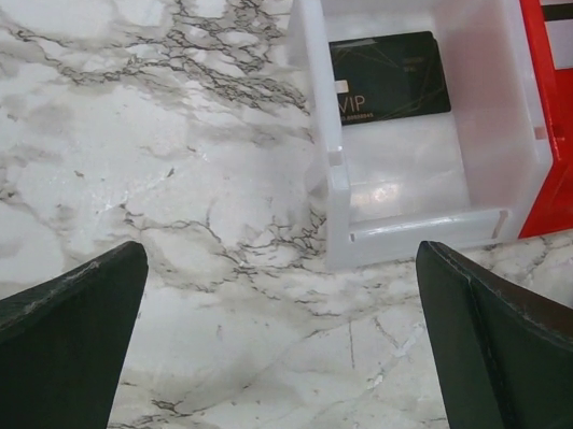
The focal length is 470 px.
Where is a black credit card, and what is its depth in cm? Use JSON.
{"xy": [389, 77], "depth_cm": 31.7}
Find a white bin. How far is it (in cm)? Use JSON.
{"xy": [335, 160], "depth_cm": 22.7}
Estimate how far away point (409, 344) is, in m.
0.300
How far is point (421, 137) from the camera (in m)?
0.317
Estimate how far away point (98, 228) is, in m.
0.285
